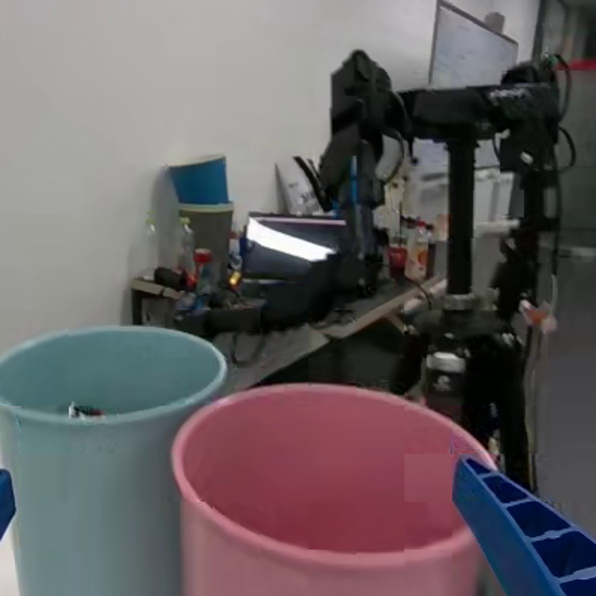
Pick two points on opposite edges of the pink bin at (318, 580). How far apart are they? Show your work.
Physical size ≈ 13.5 cm
Opposite edges: (186, 587), (475, 587)
Size in pixels = 475 - 186 = 289 px
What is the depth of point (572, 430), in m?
2.53
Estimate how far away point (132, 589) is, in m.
0.38
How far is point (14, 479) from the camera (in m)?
0.37
